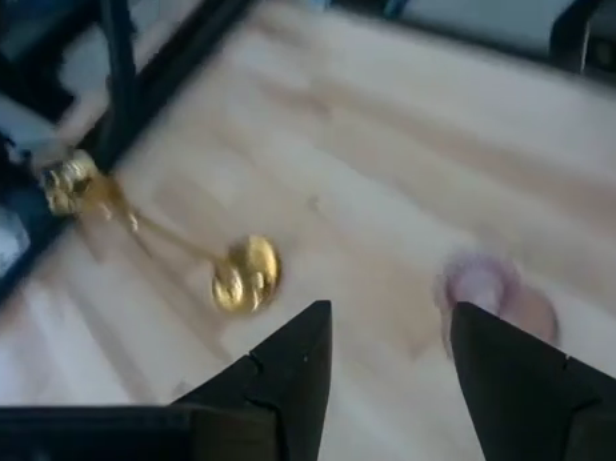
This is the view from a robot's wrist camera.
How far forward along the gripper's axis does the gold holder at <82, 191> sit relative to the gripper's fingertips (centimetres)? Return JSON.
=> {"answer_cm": 13}
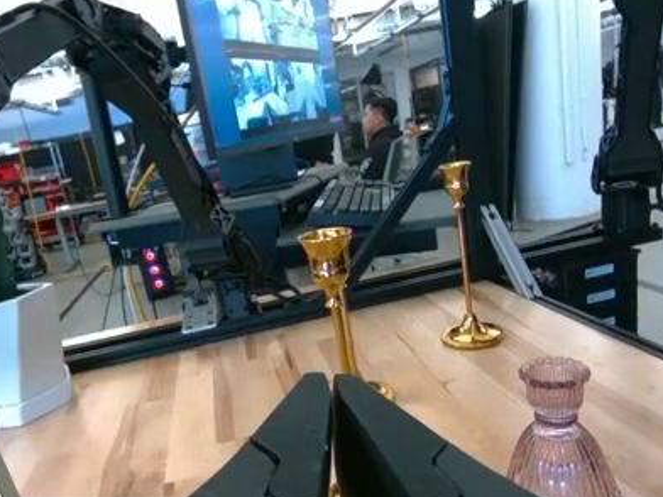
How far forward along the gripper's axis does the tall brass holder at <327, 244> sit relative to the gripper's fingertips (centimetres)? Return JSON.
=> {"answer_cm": 24}
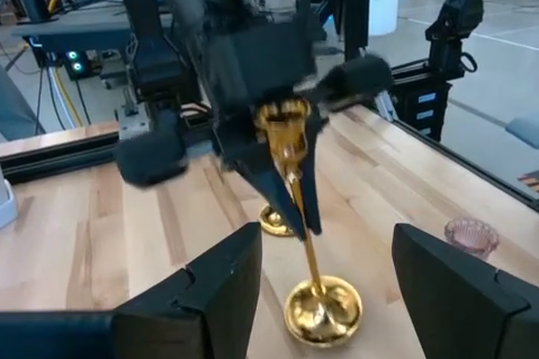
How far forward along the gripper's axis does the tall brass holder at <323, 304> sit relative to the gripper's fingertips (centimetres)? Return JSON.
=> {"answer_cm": 16}
